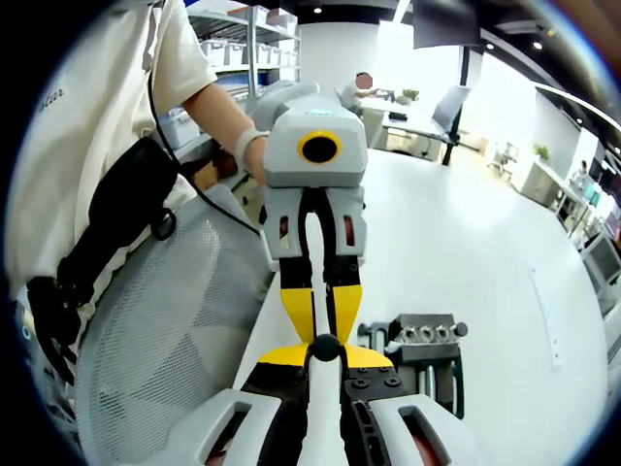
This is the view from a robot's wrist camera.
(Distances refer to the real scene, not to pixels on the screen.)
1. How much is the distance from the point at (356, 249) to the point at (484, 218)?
They're about 51.5 cm apart.
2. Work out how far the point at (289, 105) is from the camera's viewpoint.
That's 11.6 cm.
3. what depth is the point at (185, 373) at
I'd say 18.0 cm.
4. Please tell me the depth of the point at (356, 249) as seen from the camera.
The depth is 14.8 cm.
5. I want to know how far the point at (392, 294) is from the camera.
The depth is 29.4 cm.
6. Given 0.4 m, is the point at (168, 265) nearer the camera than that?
yes
